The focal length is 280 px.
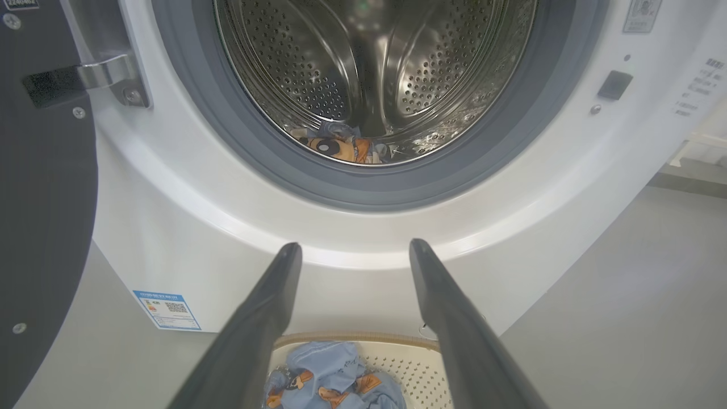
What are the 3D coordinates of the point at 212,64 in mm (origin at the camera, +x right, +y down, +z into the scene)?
(-125, -126, 226)

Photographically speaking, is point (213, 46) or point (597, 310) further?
point (597, 310)

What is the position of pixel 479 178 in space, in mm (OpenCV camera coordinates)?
(120, -39, 285)

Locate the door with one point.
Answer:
(46,199)

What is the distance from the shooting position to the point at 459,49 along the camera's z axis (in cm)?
53.0

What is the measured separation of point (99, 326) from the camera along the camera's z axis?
40.8 cm

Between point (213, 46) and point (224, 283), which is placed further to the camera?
point (224, 283)

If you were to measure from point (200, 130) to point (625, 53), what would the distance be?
0.355 metres

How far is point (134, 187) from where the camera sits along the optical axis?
0.257 metres

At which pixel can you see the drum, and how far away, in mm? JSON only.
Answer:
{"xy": [370, 69], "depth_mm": 536}

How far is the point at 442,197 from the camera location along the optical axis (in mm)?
291

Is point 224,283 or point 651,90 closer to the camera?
point 651,90

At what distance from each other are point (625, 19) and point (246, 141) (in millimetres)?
316

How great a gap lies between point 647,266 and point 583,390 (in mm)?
601

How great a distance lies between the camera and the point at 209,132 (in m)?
0.246

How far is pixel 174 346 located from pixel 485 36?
2.516 ft

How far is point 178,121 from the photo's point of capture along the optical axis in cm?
23.8

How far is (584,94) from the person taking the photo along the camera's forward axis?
0.743 feet

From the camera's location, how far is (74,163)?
17.7cm
